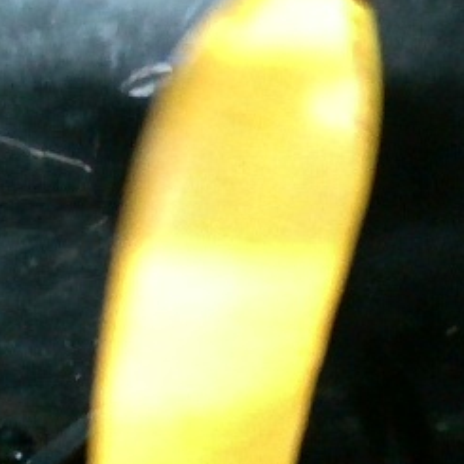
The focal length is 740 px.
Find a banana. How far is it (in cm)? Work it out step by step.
Pixel: (249, 182)
Endpoints: (115, 247), (337, 295)
Span in the image = sqrt((337 - 115)^2 + (295 - 247)^2) = 227 px
True span ≈ 3.9 cm
Distance = focal length * true span / span in the image = 740 * 3.9 / 227 = 12.7 cm
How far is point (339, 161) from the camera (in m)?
0.123
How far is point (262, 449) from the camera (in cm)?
12.9
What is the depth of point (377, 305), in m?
0.148
